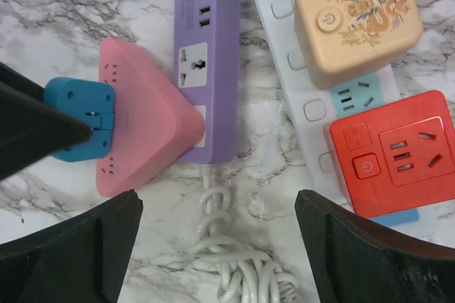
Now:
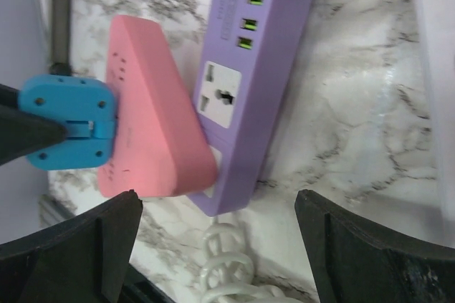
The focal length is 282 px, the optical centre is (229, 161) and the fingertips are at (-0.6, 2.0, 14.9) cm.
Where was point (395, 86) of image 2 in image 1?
[283, 112]
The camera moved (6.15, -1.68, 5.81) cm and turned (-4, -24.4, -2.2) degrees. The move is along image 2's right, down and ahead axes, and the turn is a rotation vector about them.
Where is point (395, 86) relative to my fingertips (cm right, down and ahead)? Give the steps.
In image 1: (283, 112)
Lens distortion: small
With the camera's turn undone = (283, 112) rotated by (4, 24.4, 2.2) degrees = (434, 84)
Disparity in x = 434 - 395 = 39 px
Pixels from centre = 434 - 229 = 205 px
Depth = (focal length * move right - pixels from centre * move ahead) / disparity = (282 * 6.15 - 205 * 5.81) / 39 = (1734.3 - 1191.05) / 39 = 543.25 / 39 = 13.9 cm
Right of the camera ~ 8.4 cm
Down from the camera ~ -3.7 cm
Offset = (right, down, depth) - fingertips = (8.4, -3.7, 13.9) - (-0.6, 2.0, 14.9) = (9.0, -5.7, -1.0) cm
If I closed now, would that point be between the fingertips? no
